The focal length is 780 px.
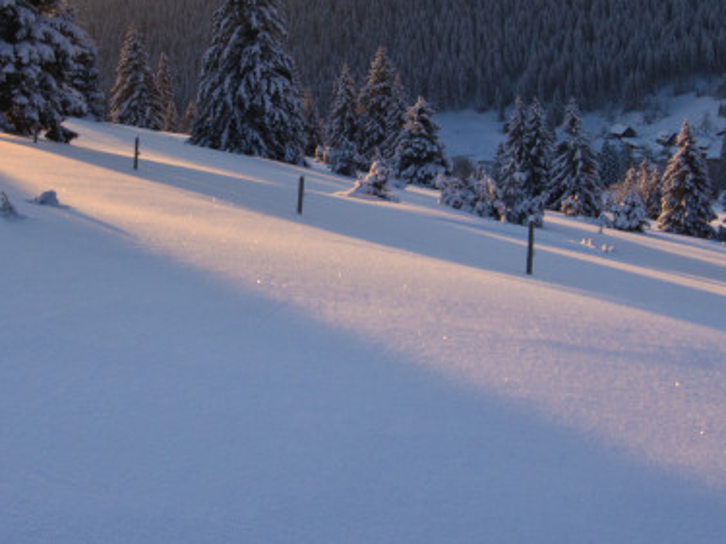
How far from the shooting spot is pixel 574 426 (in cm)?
540

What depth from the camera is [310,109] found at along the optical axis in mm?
67057

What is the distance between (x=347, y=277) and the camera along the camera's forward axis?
28.7 ft

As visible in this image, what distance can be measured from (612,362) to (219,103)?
31.3 meters

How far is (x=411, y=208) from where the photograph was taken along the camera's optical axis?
20730 mm

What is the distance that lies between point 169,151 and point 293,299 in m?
18.1

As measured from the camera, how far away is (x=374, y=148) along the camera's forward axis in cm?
5037

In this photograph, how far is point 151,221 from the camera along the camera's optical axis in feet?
33.5

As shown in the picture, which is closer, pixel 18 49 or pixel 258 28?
pixel 18 49

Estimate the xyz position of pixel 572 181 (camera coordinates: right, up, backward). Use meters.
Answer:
(13.93, 6.29, -53.65)

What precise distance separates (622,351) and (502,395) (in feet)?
6.41

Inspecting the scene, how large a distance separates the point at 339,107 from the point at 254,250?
52716mm

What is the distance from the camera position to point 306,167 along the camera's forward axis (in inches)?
1448

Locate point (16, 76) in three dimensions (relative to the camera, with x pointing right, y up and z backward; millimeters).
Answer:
(-9365, 5230, -20068)

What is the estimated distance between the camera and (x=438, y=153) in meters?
43.5

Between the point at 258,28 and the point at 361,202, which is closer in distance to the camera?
the point at 361,202

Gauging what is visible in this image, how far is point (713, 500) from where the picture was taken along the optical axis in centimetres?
467

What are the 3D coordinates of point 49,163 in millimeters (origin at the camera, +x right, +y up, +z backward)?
(-5893, 2021, -14176)

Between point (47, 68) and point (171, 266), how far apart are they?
15838 mm

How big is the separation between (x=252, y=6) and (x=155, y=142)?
11308 mm
